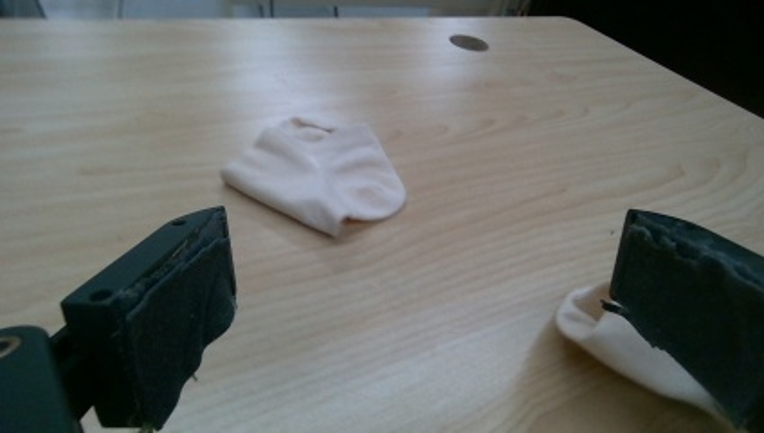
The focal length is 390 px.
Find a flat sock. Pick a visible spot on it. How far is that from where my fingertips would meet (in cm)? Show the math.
Where the fingertips would meet: at (415, 242), depth: about 11.4 cm
Flat sock: at (316, 175), depth: about 23.8 cm
Forward = object depth - fingertip depth = 23.8 - 11.4 = 12.4 cm
Right of the fingertips: about -5.0 cm
Down from the fingertips: about -3.2 cm
Total distance = sqrt(forward^2 + right^2 + down^2) = sqrt(12.4^2 + (-5.0)^2 + (-3.2)^2) = 13.7 cm
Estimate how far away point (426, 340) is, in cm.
18.6
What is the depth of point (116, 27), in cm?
37.0
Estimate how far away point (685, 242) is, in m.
0.072
